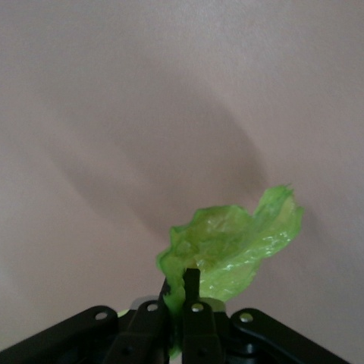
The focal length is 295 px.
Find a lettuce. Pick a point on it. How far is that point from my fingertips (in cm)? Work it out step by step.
Where the fingertips would meet: at (182, 296), depth ≈ 16.4 cm
Lettuce: at (233, 246), depth ≈ 15.8 cm
Forward = object depth − fingertip depth = 15.8 − 16.4 = -0.6 cm
Right of the fingertips ≈ 2.8 cm
Down from the fingertips ≈ -2.9 cm
Straight-line distance = √(forward² + right² + down²) = √((-0.6)² + 2.8² + (-2.9)²) = 4.1 cm
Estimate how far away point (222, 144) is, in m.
0.234
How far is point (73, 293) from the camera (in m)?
0.314
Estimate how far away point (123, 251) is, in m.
0.284
